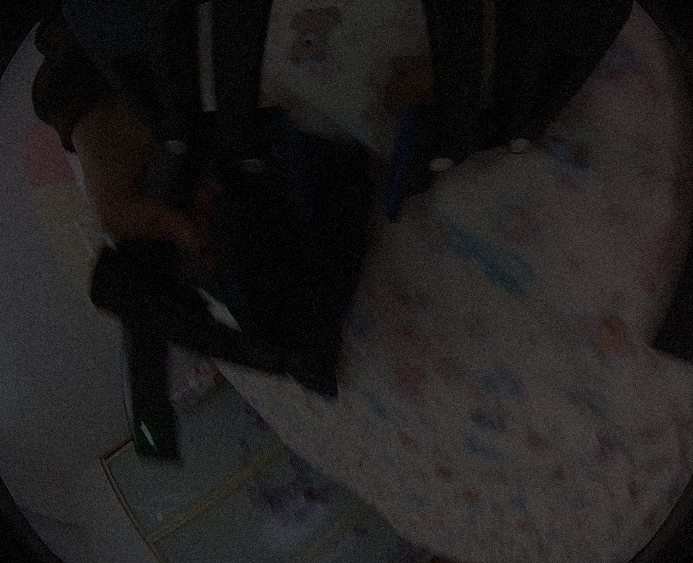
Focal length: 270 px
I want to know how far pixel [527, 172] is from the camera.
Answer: The camera is 7.7 cm from pixel [527, 172].
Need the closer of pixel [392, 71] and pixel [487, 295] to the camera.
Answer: Pixel [392, 71] is nearer the lens.
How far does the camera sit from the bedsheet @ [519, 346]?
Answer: The camera is 11.9 cm from the bedsheet @ [519, 346].
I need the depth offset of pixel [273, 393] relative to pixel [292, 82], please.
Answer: Looks like 57.3 cm.
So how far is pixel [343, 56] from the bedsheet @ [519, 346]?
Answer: Roughly 17.6 cm.
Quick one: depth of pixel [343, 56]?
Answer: Its depth is about 9.9 cm.
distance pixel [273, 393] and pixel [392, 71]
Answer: Roughly 78.1 cm.
